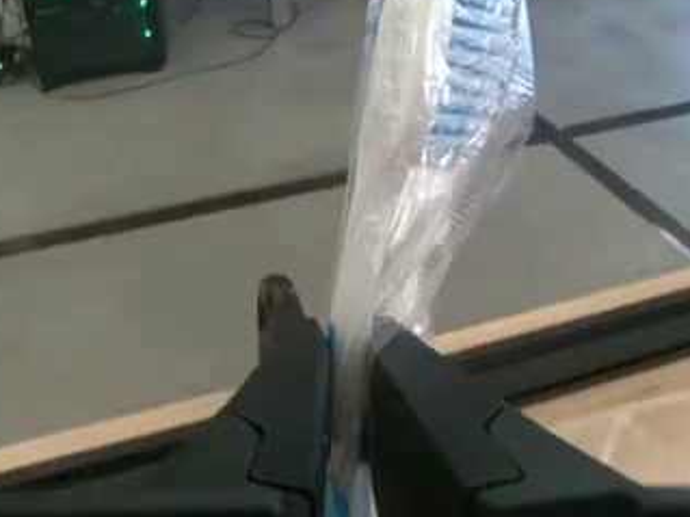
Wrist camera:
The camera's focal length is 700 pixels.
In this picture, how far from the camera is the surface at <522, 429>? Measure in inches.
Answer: 2.9 inches
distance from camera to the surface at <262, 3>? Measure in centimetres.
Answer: 324.9 centimetres
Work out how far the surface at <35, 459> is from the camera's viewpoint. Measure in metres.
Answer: 0.229 metres
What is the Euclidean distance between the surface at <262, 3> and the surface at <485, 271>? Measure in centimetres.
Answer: 209.5 centimetres
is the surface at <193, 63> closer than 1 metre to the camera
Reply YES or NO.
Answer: NO
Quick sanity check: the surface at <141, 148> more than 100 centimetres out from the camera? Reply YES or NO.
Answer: YES
